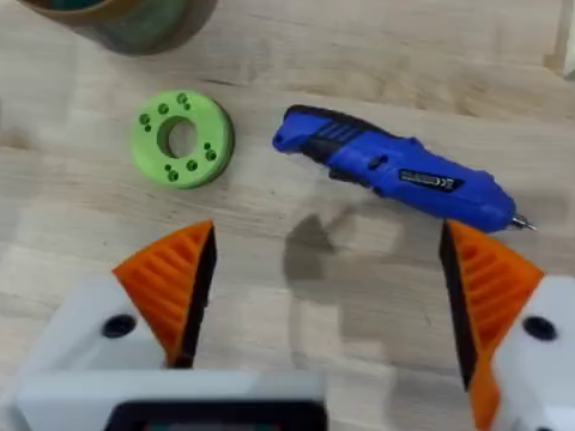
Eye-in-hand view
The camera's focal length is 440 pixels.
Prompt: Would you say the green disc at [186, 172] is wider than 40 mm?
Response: yes

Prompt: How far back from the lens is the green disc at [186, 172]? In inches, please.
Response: Roughly 15.1 in from the viewpoint.

